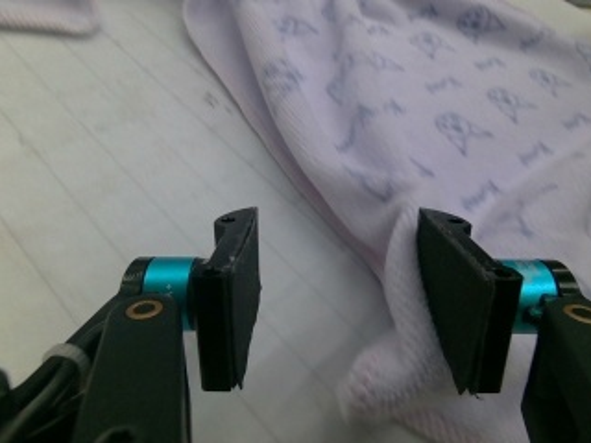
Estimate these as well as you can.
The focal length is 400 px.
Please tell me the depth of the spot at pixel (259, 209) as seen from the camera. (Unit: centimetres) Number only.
14.7
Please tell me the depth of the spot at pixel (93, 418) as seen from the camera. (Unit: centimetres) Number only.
4.8
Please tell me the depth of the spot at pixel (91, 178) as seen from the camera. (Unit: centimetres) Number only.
13.9
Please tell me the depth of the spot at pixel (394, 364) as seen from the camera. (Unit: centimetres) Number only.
9.4
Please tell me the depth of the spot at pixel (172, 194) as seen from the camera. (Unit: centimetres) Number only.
14.2
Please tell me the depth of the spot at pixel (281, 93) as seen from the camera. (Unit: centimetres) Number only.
16.9
